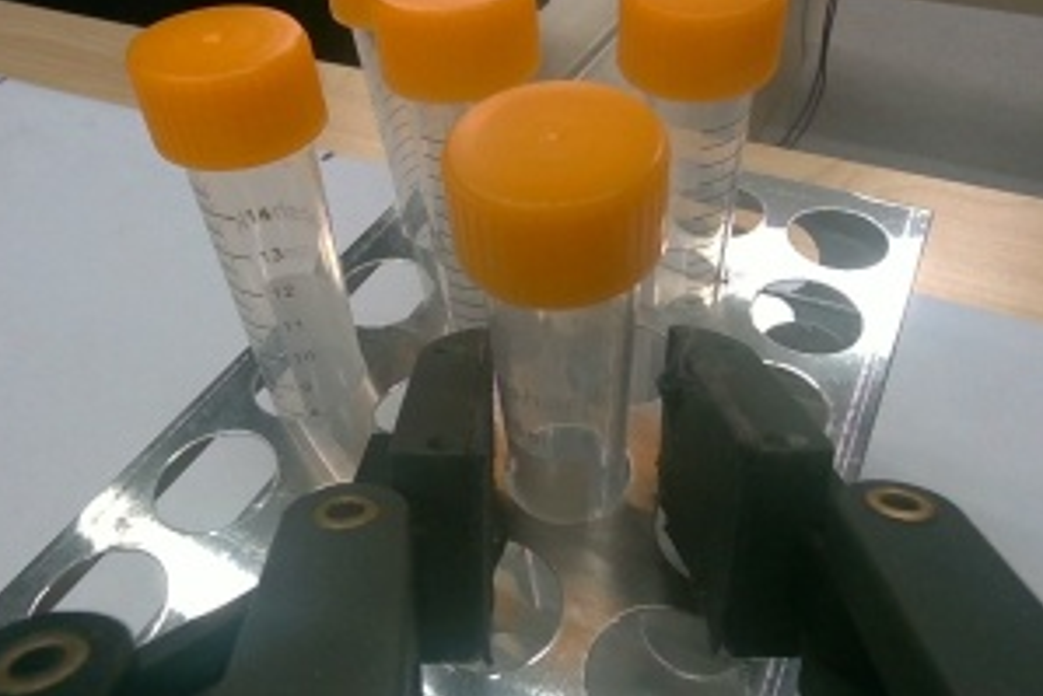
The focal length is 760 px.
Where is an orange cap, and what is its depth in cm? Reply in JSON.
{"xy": [222, 68], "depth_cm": 8.3}
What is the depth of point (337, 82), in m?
0.396
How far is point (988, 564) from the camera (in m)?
0.062
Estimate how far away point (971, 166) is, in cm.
147.1
